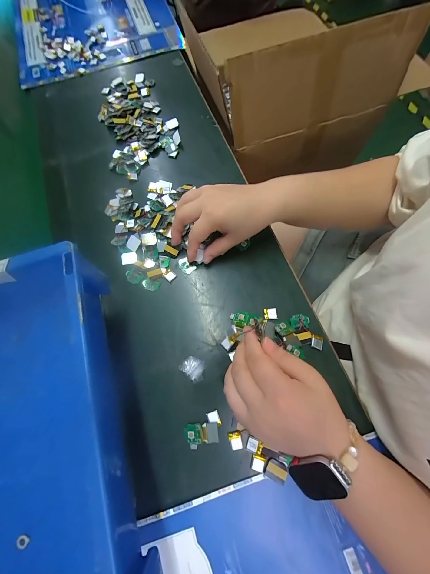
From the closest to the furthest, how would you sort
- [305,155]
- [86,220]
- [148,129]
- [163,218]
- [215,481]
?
[215,481]
[163,218]
[86,220]
[148,129]
[305,155]

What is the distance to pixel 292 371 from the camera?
21.2cm

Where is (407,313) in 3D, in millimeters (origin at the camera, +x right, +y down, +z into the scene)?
(167, 23, 196)

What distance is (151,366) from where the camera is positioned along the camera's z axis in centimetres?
28.3

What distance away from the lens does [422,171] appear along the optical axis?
0.800 feet

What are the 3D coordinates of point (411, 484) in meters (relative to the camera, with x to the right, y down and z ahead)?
(0.170, 0.171, 0.196)

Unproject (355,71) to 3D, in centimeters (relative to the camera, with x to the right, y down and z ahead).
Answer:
(26.0, -39.9, 41.9)

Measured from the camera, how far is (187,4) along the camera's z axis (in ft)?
2.236

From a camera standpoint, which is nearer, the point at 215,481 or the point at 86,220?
the point at 215,481

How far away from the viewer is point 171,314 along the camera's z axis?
31.0cm

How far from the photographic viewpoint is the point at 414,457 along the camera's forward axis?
192 millimetres

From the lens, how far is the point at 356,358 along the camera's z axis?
302 mm

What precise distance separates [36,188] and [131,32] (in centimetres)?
43.4

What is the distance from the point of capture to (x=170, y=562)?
0.227 meters

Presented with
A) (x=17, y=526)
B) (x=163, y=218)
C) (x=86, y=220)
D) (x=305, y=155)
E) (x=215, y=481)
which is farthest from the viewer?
(x=305, y=155)

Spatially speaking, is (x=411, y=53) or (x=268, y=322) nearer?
(x=268, y=322)

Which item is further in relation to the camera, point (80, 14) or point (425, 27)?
point (80, 14)

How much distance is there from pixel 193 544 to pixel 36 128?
0.711 m

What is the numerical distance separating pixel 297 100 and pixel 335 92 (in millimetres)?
78

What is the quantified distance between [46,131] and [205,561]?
0.703 meters

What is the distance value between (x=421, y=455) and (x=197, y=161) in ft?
1.568

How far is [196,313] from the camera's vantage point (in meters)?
0.315

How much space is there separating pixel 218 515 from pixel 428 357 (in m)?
0.256
